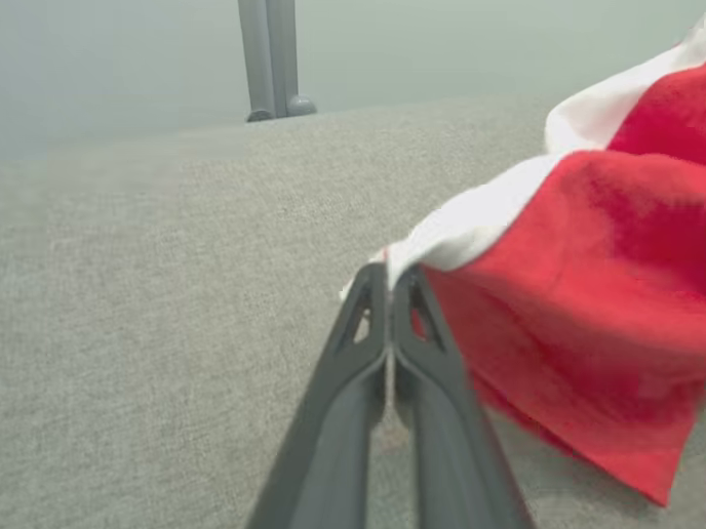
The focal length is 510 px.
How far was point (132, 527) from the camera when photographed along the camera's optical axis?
0.154 metres

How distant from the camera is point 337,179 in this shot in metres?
0.297

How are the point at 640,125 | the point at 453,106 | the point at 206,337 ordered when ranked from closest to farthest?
the point at 640,125, the point at 206,337, the point at 453,106

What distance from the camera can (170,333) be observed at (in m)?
0.207

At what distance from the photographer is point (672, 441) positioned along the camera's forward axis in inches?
6.49

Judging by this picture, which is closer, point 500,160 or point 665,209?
point 665,209

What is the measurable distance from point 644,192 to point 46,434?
20.1 centimetres

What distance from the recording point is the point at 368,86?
2.372ft

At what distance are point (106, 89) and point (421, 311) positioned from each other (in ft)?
2.015

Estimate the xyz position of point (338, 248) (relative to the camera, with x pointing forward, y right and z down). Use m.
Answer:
(0.247, -0.007, -0.008)

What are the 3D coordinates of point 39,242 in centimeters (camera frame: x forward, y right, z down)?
(24.9, -15.3, -1.1)

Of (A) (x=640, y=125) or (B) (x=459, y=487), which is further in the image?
(A) (x=640, y=125)

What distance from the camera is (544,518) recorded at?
15.8 cm

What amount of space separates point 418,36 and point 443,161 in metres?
0.462

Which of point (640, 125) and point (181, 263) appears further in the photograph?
point (181, 263)

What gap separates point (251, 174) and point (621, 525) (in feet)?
0.815

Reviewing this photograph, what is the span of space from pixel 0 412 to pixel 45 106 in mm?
508

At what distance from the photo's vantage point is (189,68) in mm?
605

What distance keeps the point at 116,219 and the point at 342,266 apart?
12.3 cm

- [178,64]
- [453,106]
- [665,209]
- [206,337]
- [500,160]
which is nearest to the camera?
[665,209]

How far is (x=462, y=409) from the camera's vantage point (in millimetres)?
69

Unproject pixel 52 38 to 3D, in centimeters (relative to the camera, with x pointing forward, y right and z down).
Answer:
(53.3, -32.0, -24.2)

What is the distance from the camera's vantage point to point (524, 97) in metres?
0.420
